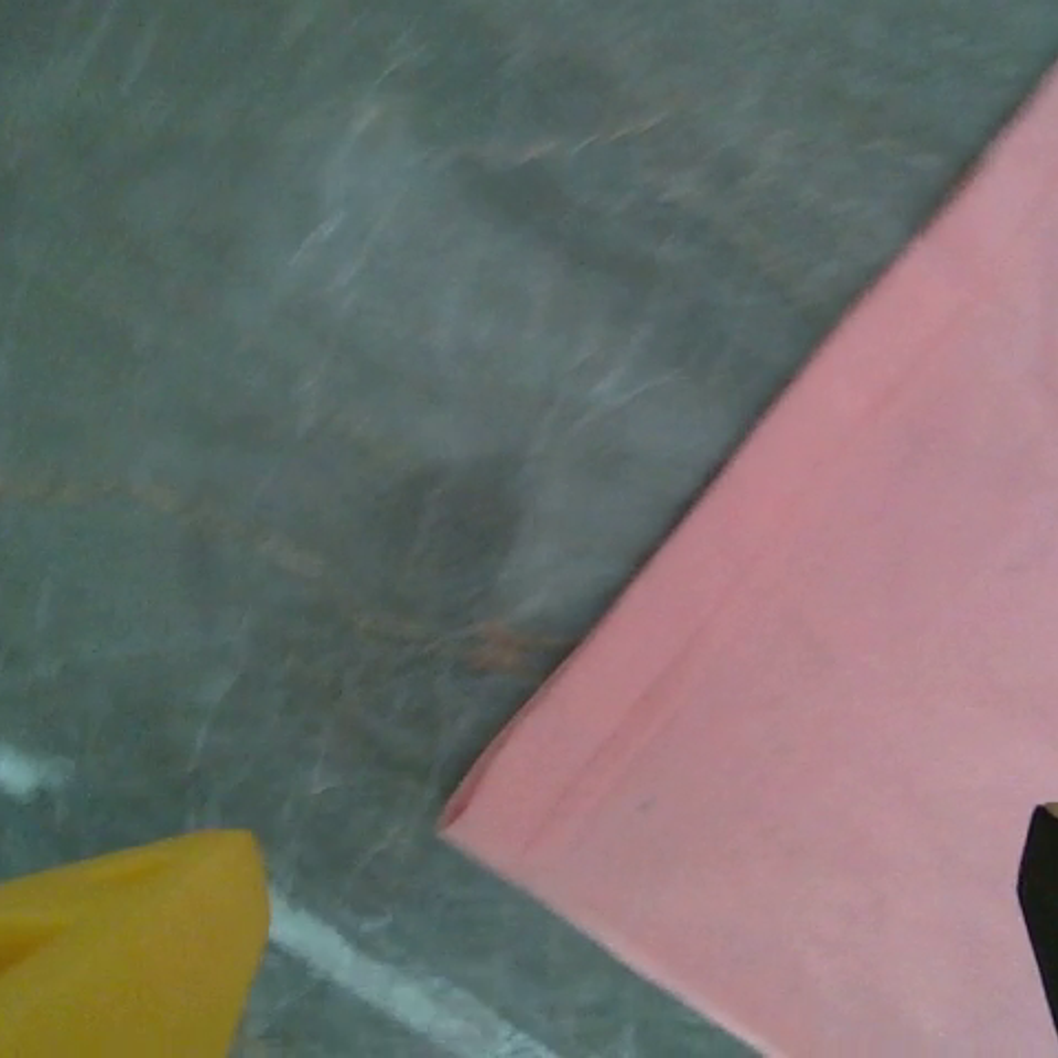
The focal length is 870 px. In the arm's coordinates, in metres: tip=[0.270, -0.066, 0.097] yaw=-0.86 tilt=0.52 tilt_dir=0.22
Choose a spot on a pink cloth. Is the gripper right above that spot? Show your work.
Pink cloth: pixel (1019, 560)
Where the gripper would land: (538, 706)
Offset right in the image ≈ 0.111 m
Offset up in the image ≈ 0.027 m
Image right, in the arm's axes = (cos(yaw), sin(yaw)) = (cos(-0.86), sin(-0.86)) = (0.652, -0.758)
Image up, in the arm's axes = (-sin(yaw), cos(yaw)) = (0.758, 0.652)
Move = offset right * image right + offset up * image up = 0.111 * (0.652, -0.758) + 0.027 * (0.758, 0.652) = (0.093, -0.067) m
Target = tip + move = (0.270, -0.066) + (0.093, -0.067) = (0.363, -0.133) m
Distance to move = sqrt(0.093^2 + (-0.067)^2) = 0.115 m
Lined up (within 0.02 m)? 0.115 >= 0.02, so no
